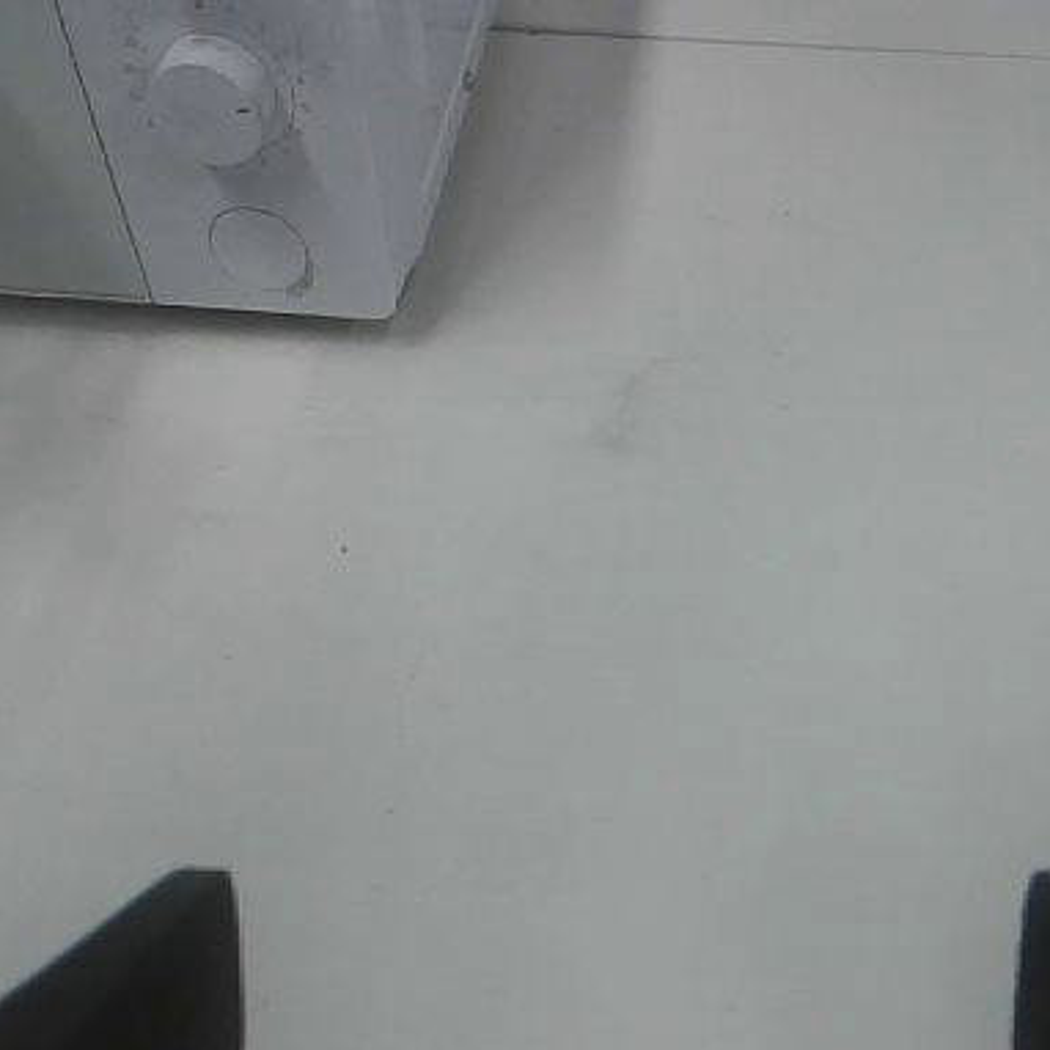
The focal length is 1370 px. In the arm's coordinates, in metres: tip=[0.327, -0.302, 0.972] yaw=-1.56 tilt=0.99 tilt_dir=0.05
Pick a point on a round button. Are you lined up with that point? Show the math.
Round button: pixel (215, 111)
Going straight down, the gripper lands: below the picture
Error right in the picture ≈ -0.134 m
Error up in the picture ≈ 0.336 m
Picture right, in the arm's axes = (cos(yaw), sin(yaw)) = (cos(-1.56), sin(-1.56)) = (0.011, -1.000)
Picture up, in the arm's axes = (-sin(yaw), cos(yaw)) = (1.000, 0.011)
Move = error right · picture right + error up · picture up = -0.134 · (0.011, -1.000) + 0.336 · (1.000, 0.011) = (0.335, 0.138) m
New position = tip + move = (0.327, -0.302) + (0.335, 0.138) = (0.662, -0.164) m
Length of the move = √(0.335² + 0.138²) = 0.362 m
Lined up (within 0.02 m)? 0.362 ≥ 0.02, so no
